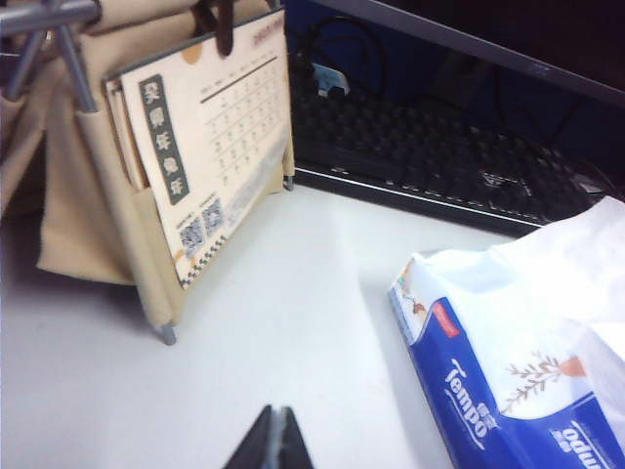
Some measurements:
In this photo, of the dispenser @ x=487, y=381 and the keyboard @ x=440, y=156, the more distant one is the keyboard.
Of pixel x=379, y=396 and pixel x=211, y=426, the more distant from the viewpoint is pixel x=379, y=396.
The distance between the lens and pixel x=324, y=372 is 255 mm.
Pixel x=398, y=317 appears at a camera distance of 308 mm.
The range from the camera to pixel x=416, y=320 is 286 mm.
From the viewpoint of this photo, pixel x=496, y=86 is 564 mm away.
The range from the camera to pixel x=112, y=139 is 174 mm.
